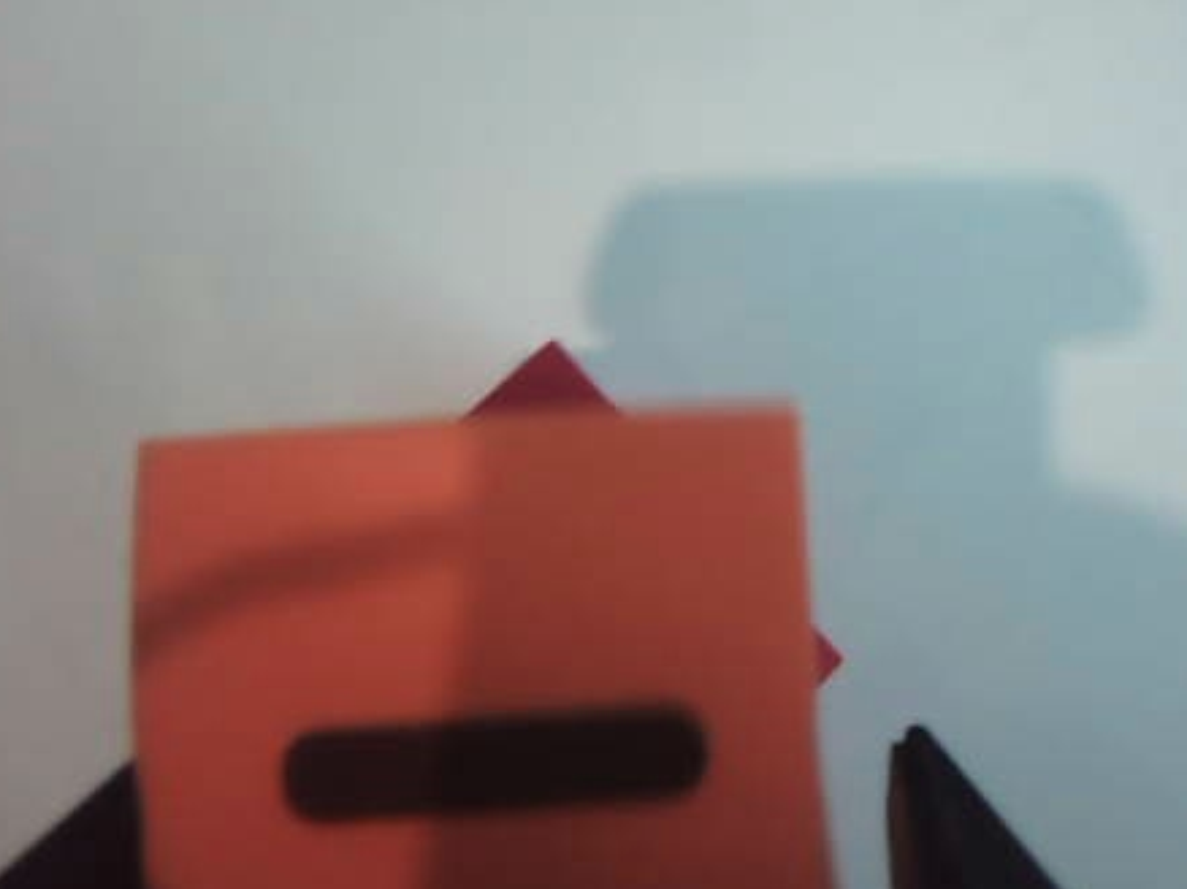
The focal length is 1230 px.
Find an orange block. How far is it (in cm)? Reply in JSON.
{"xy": [475, 678], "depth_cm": 8.9}
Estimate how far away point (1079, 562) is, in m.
0.184
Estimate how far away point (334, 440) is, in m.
0.093
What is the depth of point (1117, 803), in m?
0.177
